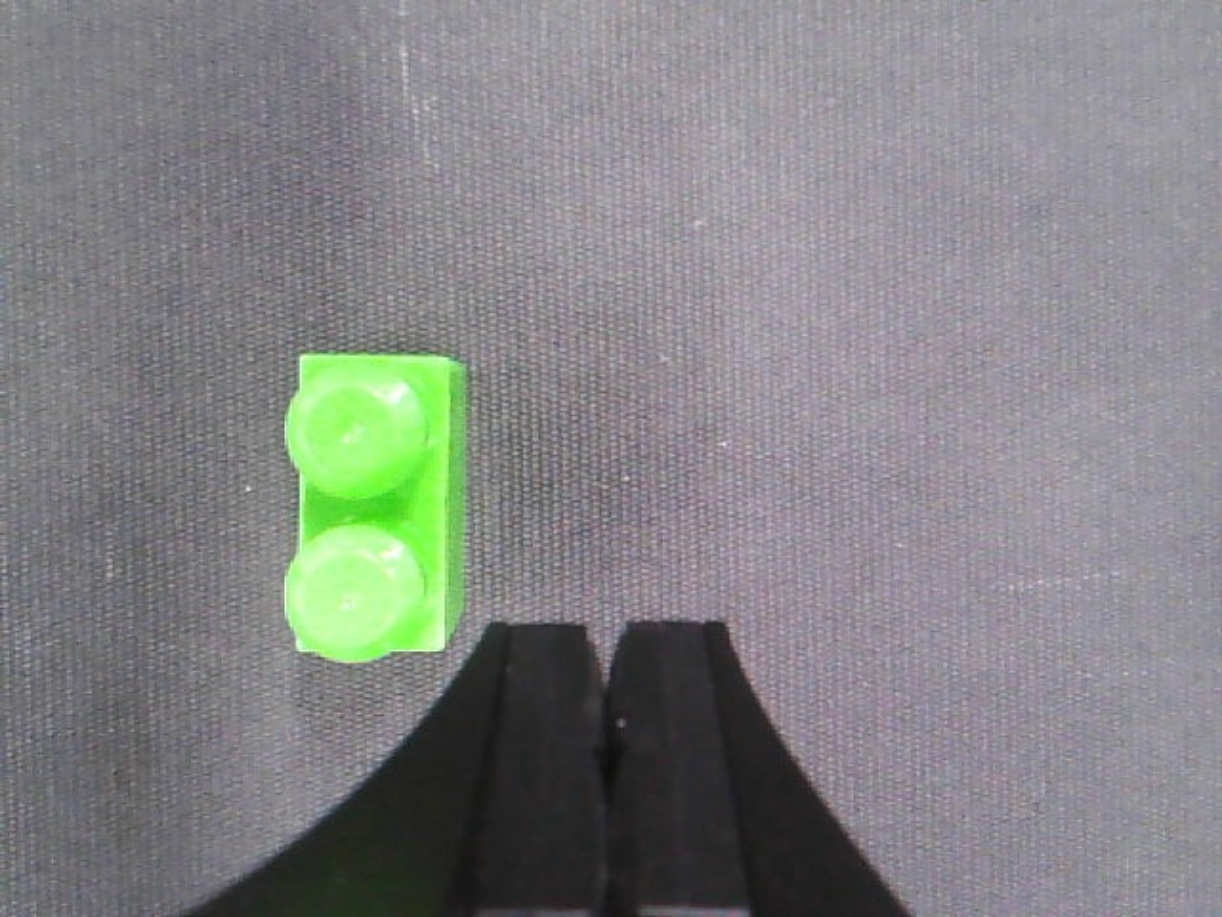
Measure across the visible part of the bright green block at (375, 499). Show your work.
Actual span ≈ 5.8 cm
Edges: (373, 658), (377, 356)
Span in pixels = sqrt((377 - 373)^2 + (658 - 356)^2) = 302 px
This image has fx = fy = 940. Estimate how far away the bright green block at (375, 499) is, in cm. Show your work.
Distance from the camera = focal length * actual span / span in pixels = 940 * 5.8 / 302 = 18.1 cm
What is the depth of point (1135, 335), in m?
0.23
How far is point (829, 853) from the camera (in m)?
0.07
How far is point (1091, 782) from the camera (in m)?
0.23
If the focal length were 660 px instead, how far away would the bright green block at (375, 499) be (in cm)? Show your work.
Distance from the camera = focal length * actual span / span in pixels = 660 * 5.8 / 302 = 12.7 cm
